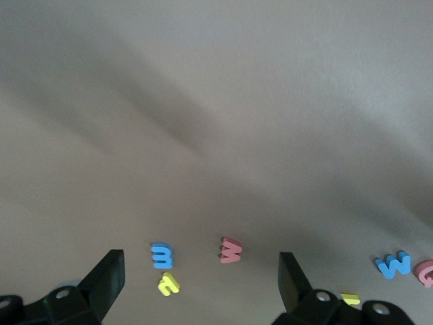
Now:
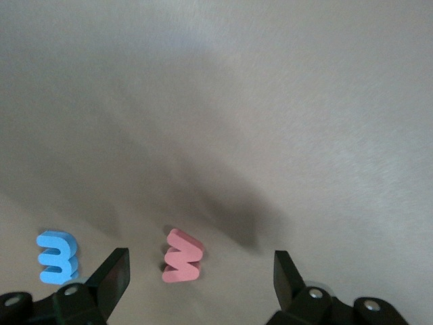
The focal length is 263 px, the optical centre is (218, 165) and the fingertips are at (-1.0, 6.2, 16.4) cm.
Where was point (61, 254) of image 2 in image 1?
[165, 254]
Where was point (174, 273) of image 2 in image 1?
[226, 258]
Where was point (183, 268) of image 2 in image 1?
[231, 256]
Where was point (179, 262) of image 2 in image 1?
[229, 253]
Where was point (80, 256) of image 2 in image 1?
[173, 254]
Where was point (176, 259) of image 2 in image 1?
[227, 252]
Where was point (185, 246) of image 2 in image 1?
[232, 246]
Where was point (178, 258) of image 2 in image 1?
[229, 252]
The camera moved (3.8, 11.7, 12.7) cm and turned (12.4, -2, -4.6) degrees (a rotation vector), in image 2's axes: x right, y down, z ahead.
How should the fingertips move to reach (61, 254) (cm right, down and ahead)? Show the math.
Match in image 1: (165, 254)
Lens distortion: small
Without the rotation = (165, 254) rotated by (-12.4, 2, 4.6) degrees = (160, 318)
Disparity in x = 160 - 61 = 99 px
Pixels from centre = 160 - 218 = -58 px
Depth = (focal length * move right - pixels from centre * move ahead) / disparity = (263 * 3.8 - (-58) * 12.7) / 99 = (999.4 - (-736.6)) / 99 = 1736 / 99 = 17.5 cm
Right of the camera ~ -10.5 cm
Down from the camera ~ 6.1 cm
From the fingertips = (right, down, depth) - fingertips = (-10.5, 6.1, 17.5) - (-1.0, 6.2, 16.4) = (-9.5, -0.1, 1.1) cm
Is that point where the fingertips would close? no
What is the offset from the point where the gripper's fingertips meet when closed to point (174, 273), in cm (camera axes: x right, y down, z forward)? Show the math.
Match in image 1: (226, 258)
Lens distortion: small
Without the rotation = (226, 258) rotated by (-12.4, 2, 4.6) degrees = (226, 329)
Disparity in y = 329 - 273 = 56 px
Pixels from centre = 329 - 165 = 164 px
Depth = (focal length * move down - pixels from centre * move ahead) / disparity = (263 * 11.7 - 164 * 12.7) / 56 = (3077.1 - 2082.8) / 56 = 994.3 / 56 = 17.8 cm
Right of the camera = (x - centre x) * depth / focal length = (174 - 218) * 17.8 / 263 = -3.0 cm
Down from the camera = (y - centre y) * depth / focal length = (273 - 165) * 17.8 / 263 = 7.3 cm
From the fingertips = (right, down, depth) - fingertips = (-3.0, 7.3, 17.8) - (-1.0, 6.2, 16.4) = (-2.0, 1.1, 1.4) cm
Is that point where the fingertips would close? maybe
